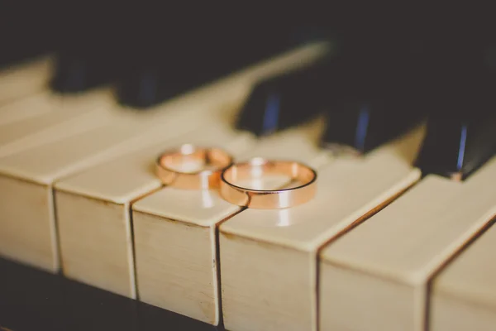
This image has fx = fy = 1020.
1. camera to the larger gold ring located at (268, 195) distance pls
~208 mm.
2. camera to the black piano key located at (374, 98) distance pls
~243 mm.
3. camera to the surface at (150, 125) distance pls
~268 mm.
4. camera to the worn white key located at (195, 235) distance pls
~205 mm.
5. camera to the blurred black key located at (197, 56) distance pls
~313 mm.
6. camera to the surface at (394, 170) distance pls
~228 mm.
